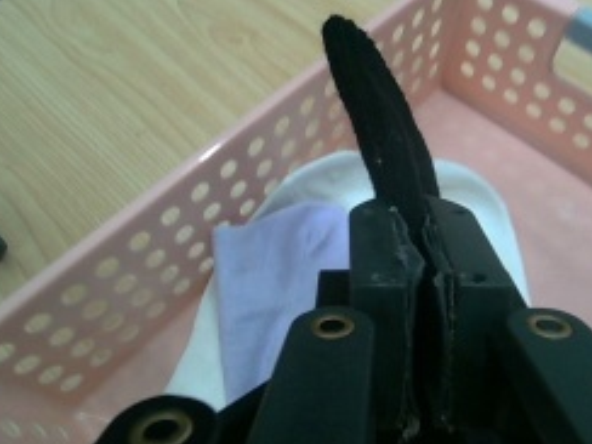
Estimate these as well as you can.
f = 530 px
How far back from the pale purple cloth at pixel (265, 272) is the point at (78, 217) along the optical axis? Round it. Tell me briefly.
6 cm behind.

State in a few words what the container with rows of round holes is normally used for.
Storing or carrying household items

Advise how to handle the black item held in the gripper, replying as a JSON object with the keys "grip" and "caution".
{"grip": "Keep the jaws closed firmly enough that the soft item doesn't slip out", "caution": "Lift it clear of the basket's sides so it doesn't snag"}

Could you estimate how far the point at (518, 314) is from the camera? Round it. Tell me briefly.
Around 7 cm.

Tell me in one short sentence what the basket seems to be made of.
The basket seems to be made of plastic.

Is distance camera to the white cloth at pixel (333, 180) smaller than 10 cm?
no

